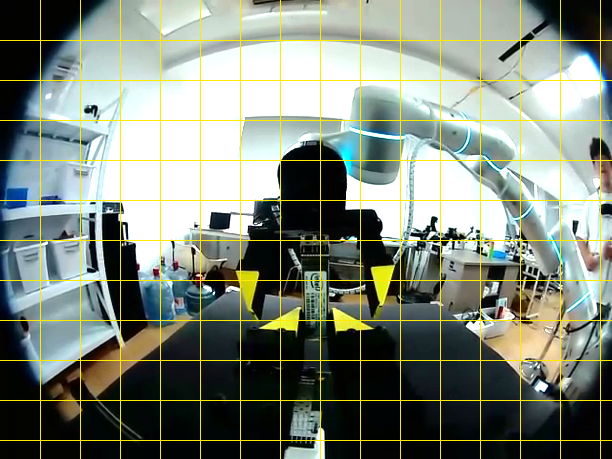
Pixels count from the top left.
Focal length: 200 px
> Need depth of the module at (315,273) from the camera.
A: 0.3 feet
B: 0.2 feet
A: 0.3 feet
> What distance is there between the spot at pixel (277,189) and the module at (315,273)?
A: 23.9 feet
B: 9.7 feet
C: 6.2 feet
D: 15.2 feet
B: 9.7 feet
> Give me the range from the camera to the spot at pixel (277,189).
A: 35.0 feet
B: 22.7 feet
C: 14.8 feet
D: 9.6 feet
D: 9.6 feet
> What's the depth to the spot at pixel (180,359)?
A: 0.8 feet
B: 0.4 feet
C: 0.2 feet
A: 0.8 feet
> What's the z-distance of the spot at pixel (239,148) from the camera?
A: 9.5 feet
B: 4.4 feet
A: 9.5 feet
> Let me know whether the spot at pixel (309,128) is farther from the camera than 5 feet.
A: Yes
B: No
A: Yes
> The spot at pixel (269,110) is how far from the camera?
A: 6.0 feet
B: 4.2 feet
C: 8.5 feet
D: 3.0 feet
C: 8.5 feet
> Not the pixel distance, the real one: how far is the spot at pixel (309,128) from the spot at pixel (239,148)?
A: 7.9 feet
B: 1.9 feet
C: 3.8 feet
C: 3.8 feet
